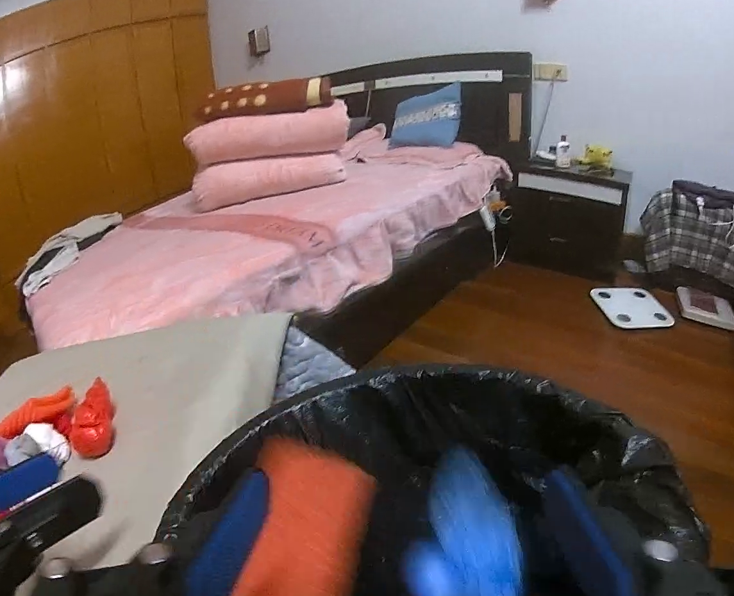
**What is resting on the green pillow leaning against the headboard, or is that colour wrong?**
The pillow is blue, with nothing on it.

**Compare the depth of the pink bed at <253, 247> and the white scale at <631, 308>. Which is farther?**
white scale

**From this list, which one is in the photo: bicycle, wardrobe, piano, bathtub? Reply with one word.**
Wardrobe

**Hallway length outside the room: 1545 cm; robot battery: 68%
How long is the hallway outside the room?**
1545 cm

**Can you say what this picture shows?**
It shows a bedroom with a large bed, a bedside cabinet and a wooden floor, seen from above an open bin with gripper jaws in front.

**which of the point at <94, 420> and the dark nightstand at <574, 209> does the camera see from farther away**
dark nightstand

